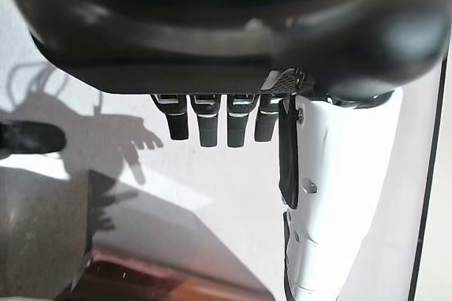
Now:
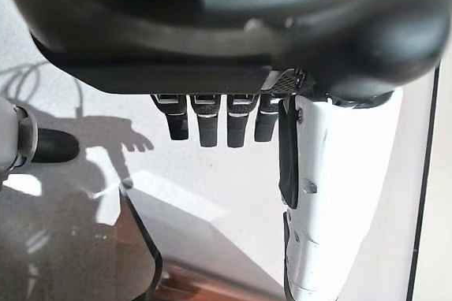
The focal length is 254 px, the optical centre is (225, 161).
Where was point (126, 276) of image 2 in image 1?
hidden
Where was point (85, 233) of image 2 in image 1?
[57, 223]
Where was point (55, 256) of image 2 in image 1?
[24, 246]
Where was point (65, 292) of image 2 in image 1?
[37, 283]
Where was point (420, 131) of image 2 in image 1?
[427, 115]
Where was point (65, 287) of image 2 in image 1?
[37, 278]
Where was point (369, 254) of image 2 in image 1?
[370, 244]
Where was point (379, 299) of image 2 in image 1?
[379, 289]
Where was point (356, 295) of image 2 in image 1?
[356, 286]
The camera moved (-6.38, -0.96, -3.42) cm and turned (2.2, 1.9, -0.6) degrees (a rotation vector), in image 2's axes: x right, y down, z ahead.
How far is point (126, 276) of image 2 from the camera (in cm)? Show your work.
Same point in image 1: hidden, so can't triangulate
Depth ~ 55.6 cm
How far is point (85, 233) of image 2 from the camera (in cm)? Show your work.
Same point in image 1: (57, 223)
Lens distortion: small
Corrected for the turn = (57, 223) rotated by (-2.2, -1.9, 0.6) degrees = (42, 233)
Parallax in x = 42 - 85 = -43 px
Pixels from centre = 42 - 225 = -183 px
Depth = (focal length * move right - pixels from centre * move ahead) / parallax = (254 * (-6.38) - (-183) * (-3.42)) / (-43) = (-1620.52 - 625.86) / (-43) = -2246.38 / (-43) = 52.2 cm
